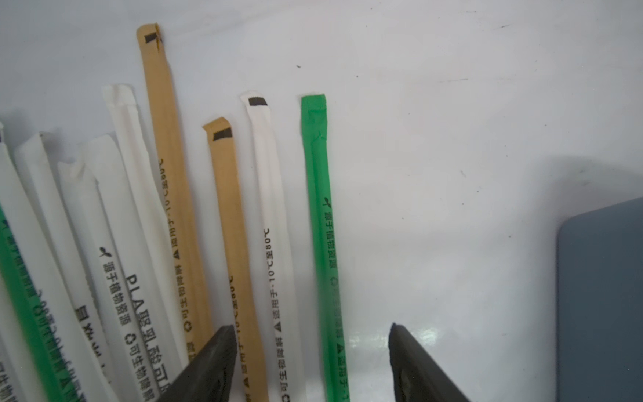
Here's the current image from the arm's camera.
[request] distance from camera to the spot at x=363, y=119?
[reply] 0.147 m
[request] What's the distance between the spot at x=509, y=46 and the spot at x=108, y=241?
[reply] 0.267 m
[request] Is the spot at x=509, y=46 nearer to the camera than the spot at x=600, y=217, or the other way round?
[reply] The spot at x=600, y=217
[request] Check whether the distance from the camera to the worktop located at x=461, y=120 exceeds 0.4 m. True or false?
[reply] False
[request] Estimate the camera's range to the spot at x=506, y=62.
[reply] 0.175 m
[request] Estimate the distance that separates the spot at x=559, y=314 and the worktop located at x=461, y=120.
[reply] 0.119 m
